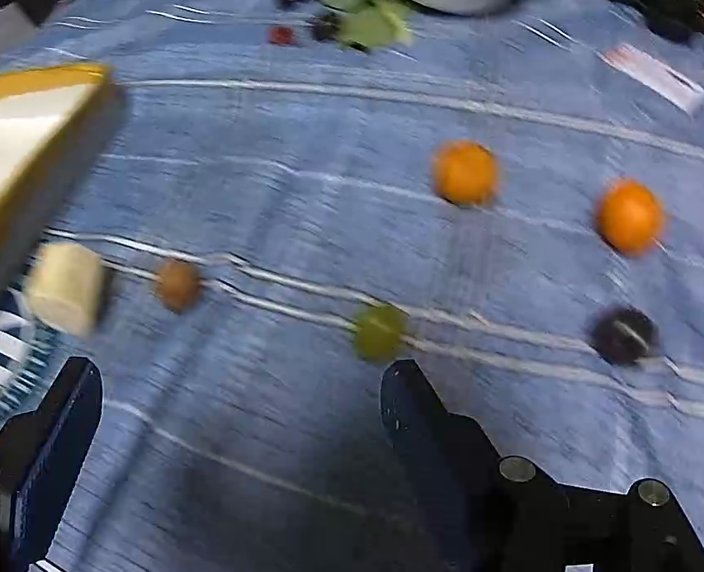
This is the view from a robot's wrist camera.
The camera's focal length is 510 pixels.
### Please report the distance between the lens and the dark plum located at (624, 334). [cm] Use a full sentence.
The distance between the lens and the dark plum located at (624, 334) is 18.3 cm.

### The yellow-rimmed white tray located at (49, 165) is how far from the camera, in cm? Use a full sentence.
The yellow-rimmed white tray located at (49, 165) sits 24.0 cm from the camera.

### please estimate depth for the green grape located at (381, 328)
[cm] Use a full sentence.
Looking through the camera, the green grape located at (381, 328) is about 18.8 cm away.

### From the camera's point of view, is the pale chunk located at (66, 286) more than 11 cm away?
Yes

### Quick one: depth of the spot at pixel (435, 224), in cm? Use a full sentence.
From where the picture was taken, the spot at pixel (435, 224) is about 24.6 cm away.

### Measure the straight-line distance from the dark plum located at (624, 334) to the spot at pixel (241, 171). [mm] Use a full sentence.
The Euclidean distance from the dark plum located at (624, 334) to the spot at pixel (241, 171) measures 212 mm.

